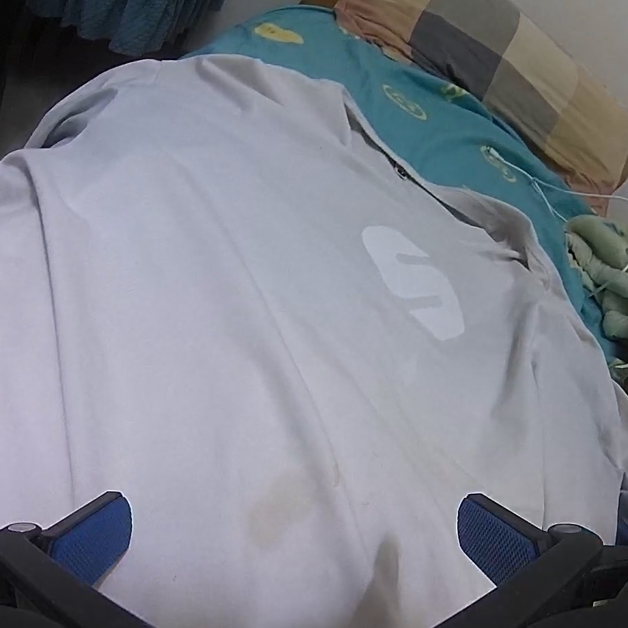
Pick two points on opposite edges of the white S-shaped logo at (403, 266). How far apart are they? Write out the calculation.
Physical span ≈ 9.4 cm
Opposite edges: (368, 226), (462, 333)
Apparent span = sqrt((462 - 368)^2 + (333 - 226)^2) = 142 px
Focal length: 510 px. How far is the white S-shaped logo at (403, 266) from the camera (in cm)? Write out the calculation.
Distance from the camera = focal length * physical span / apparent span = 510 * 9.4 / 142 = 33.8 cm
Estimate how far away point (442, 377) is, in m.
0.296
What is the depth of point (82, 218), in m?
0.216
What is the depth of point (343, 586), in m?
0.181
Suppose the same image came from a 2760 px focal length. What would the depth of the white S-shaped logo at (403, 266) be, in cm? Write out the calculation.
Distance from the camera = focal length * physical span / apparent span = 2760 * 9.4 / 142 = 182.7 cm
